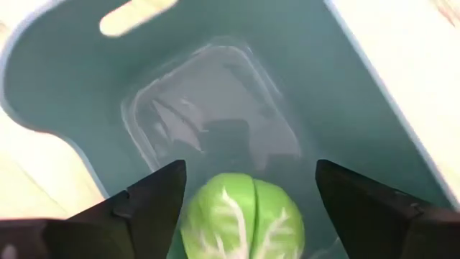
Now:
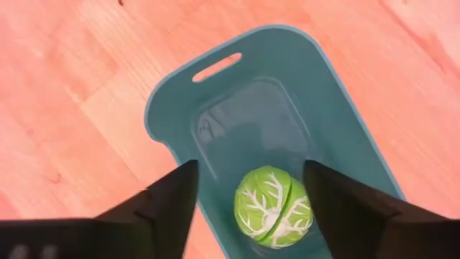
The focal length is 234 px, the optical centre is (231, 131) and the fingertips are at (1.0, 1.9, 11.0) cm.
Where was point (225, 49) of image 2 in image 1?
out of view
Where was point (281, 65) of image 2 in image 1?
[243, 15]
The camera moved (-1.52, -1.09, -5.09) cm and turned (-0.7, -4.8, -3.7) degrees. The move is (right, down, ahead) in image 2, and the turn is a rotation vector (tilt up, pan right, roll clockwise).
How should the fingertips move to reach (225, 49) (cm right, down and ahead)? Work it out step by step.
Match in image 1: out of view, so can't triangulate
Estimated depth ≈ 12.2 cm
Right of the camera = (x - centre x) × depth / focal length = (225 - 231) × 12.2 / 234 = -0.3 cm
Down from the camera = (y - centre y) × depth / focal length = (49 - 131) × 12.2 / 234 = -4.3 cm
From the fingertips = (right, down, depth) - fingertips = (-0.3, -4.3, 12.2) - (1.0, 1.9, 11.0) = (-1.3, -6.2, 1.2) cm
Would closing now pinch that exact spot? no
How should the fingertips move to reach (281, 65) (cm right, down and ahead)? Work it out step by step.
Match in image 1: (243, 15)
Lens distortion: small
With the camera's turn undone = (243, 15) rotated by (0.7, 4.8, 3.7) degrees = (271, 12)
Disparity in y = 12 - 65 = -53 px
Pixels from centre = 12 - 131 = -119 px
Depth = (focal length × move down - pixels from centre × move ahead) / disparity = (234 × (-1.09) - (-119) × (-5.09)) / (-53) = (-255.06 - 605.71) / (-53) = -860.77 / (-53) = 16.2 cm
Right of the camera = (x - centre x) × depth / focal length = (281 - 231) × 16.2 / 234 = 3.5 cm
Down from the camera = (y - centre y) × depth / focal length = (65 - 131) × 16.2 / 234 = -4.6 cm
From the fingertips = (right, down, depth) - fingertips = (3.5, -4.6, 16.2) - (1.0, 1.9, 11.0) = (2.5, -6.5, 5.2) cm
Would closing now pinch that exact spot? no
